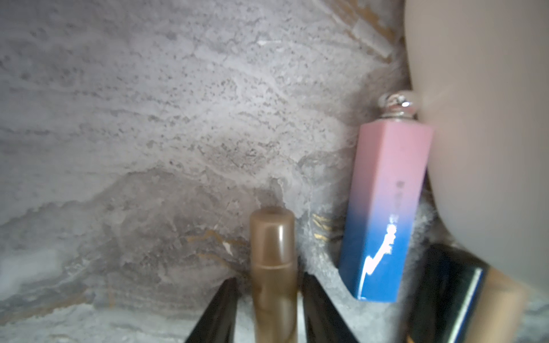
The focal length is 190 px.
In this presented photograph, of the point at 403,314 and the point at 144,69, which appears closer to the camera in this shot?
the point at 144,69

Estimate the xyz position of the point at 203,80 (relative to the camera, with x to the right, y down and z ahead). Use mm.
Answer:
(-27, -37, 80)

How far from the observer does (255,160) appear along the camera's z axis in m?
0.086

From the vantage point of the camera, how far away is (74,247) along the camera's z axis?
8.7 cm

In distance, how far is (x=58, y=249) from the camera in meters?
0.087

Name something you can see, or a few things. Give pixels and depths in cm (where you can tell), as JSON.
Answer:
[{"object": "taupe plastic lipstick tube", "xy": [271, 237], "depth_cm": 7.6}, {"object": "storage box", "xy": [490, 118]}]

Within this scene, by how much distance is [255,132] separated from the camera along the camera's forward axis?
0.084 metres

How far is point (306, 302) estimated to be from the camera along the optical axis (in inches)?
3.44

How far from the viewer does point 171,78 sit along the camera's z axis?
79mm

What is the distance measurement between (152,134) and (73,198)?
4.4cm

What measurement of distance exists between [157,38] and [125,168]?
5.2cm

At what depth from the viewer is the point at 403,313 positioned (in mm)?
102

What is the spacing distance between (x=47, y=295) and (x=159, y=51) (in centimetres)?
11.7

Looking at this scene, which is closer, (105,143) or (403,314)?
(105,143)

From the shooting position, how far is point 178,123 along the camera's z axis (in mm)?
82

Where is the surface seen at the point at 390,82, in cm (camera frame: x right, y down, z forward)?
(5.3, -3.8, 8.4)

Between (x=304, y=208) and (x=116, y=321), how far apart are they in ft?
0.348
